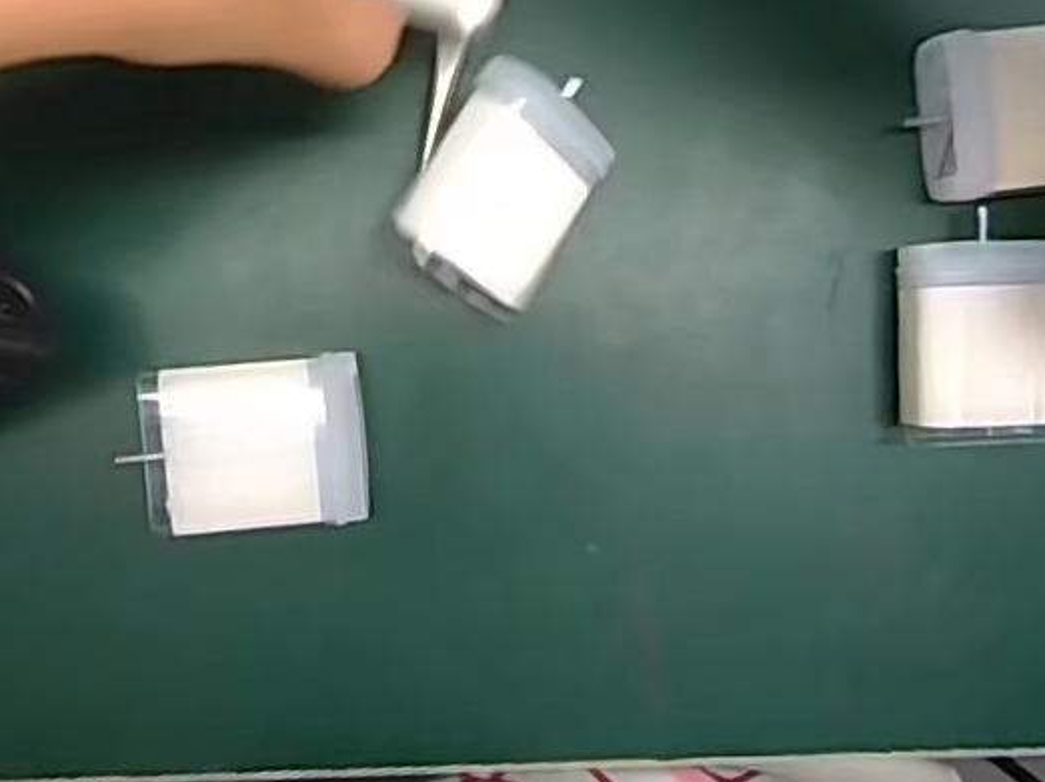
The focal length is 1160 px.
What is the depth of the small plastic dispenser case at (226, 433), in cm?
28.5
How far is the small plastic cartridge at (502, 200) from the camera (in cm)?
27.4
